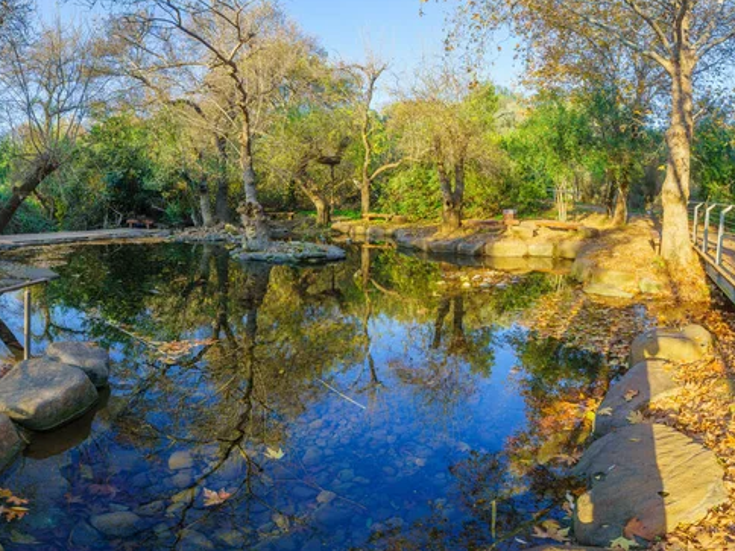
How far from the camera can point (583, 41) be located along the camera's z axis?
18829 mm

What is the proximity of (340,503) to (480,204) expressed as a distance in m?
24.9

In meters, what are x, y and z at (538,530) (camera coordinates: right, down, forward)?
(1.28, 1.92, 4.64)

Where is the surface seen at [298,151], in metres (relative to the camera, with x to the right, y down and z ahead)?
(-3.23, -5.81, 28.05)

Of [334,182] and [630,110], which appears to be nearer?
[630,110]

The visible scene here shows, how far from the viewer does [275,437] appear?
615 centimetres

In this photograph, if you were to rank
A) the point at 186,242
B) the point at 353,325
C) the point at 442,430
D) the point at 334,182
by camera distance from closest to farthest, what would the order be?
the point at 442,430 < the point at 353,325 < the point at 186,242 < the point at 334,182

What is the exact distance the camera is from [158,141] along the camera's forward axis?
2663 cm

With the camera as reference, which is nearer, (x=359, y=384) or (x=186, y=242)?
(x=359, y=384)

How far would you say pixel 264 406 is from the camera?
23.0ft

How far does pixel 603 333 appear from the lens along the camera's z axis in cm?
1029

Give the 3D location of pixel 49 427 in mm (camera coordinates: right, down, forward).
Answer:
(-3297, 1575, 6107)

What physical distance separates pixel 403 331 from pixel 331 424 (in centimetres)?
443

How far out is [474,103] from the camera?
23.2 meters

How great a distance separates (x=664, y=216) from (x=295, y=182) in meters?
21.9

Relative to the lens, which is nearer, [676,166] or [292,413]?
[292,413]

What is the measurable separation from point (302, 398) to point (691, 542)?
176 inches

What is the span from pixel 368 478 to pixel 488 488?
3.42ft

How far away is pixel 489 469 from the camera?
5.67 metres

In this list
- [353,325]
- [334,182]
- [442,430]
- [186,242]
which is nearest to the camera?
[442,430]

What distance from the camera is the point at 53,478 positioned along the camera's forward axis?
520 centimetres

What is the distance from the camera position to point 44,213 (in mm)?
27287

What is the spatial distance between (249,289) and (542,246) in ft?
35.2
